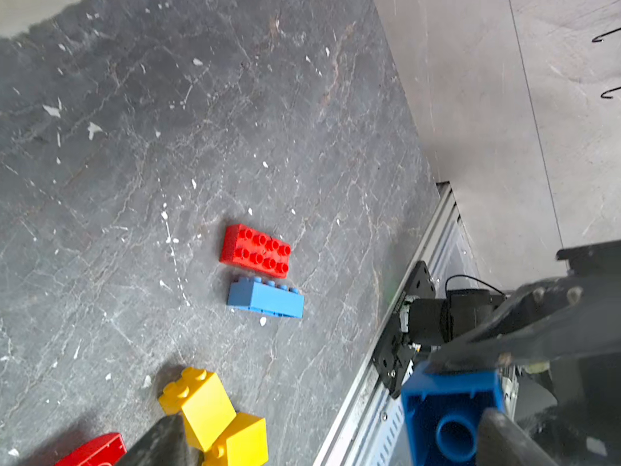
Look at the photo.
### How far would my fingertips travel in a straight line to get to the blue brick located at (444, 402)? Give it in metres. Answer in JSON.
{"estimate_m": 0.058}

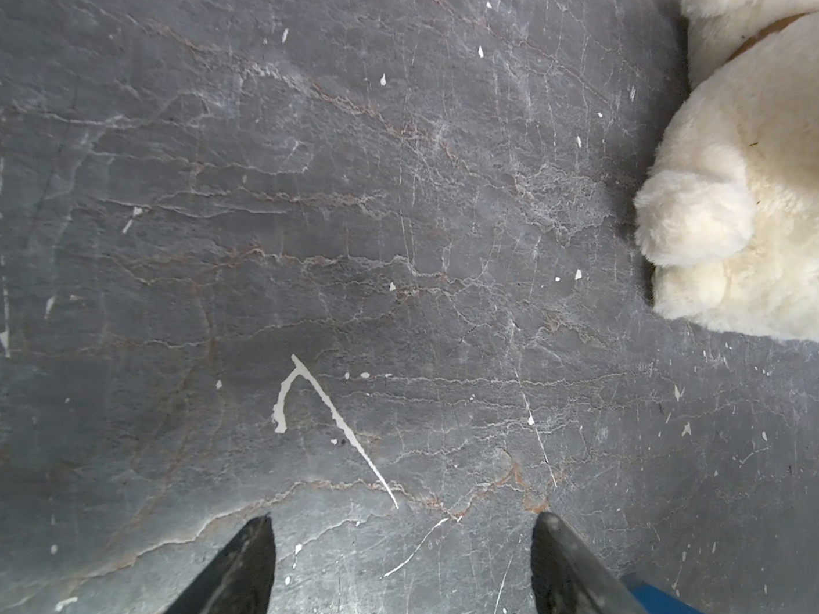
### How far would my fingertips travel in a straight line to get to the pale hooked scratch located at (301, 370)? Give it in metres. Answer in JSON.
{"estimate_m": 0.067}

